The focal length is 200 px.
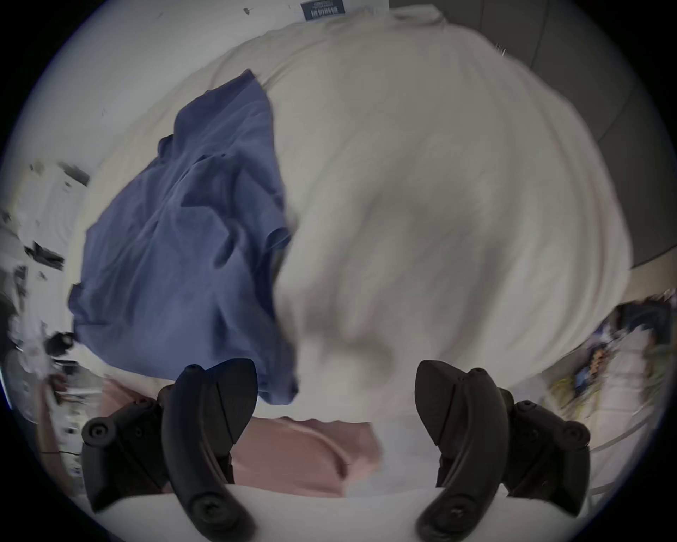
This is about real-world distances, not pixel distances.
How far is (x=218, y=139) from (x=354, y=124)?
0.517 feet

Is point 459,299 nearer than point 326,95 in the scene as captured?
Yes

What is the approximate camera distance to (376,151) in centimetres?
13.5

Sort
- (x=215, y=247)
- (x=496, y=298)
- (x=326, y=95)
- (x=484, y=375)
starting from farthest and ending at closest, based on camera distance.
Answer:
1. (x=326, y=95)
2. (x=215, y=247)
3. (x=496, y=298)
4. (x=484, y=375)

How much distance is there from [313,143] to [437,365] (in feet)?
0.596

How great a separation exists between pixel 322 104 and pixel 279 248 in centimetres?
15.4

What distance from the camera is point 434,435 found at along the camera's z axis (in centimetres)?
6.1

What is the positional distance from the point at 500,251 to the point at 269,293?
0.169 meters

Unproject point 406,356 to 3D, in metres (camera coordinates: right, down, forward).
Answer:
(0.046, 0.057, 0.122)

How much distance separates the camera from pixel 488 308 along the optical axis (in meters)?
0.107

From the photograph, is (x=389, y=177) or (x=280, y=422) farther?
(x=280, y=422)

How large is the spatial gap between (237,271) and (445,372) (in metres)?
0.139

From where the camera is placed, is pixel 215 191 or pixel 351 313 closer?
pixel 351 313

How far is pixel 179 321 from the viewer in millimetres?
145

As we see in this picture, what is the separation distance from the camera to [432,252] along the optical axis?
119mm

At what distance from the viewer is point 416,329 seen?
0.394 ft

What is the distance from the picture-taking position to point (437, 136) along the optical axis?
0.423 ft

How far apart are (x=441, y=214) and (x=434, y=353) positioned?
9.3 cm

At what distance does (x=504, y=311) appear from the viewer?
0.104 m

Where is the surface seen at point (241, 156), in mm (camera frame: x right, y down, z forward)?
(-96, -113, 161)

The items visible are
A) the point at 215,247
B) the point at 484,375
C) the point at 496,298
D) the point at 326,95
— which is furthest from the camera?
the point at 326,95

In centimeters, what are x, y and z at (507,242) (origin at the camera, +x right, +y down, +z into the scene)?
(11.9, -2.0, 10.7)

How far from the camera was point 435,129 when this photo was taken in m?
0.130
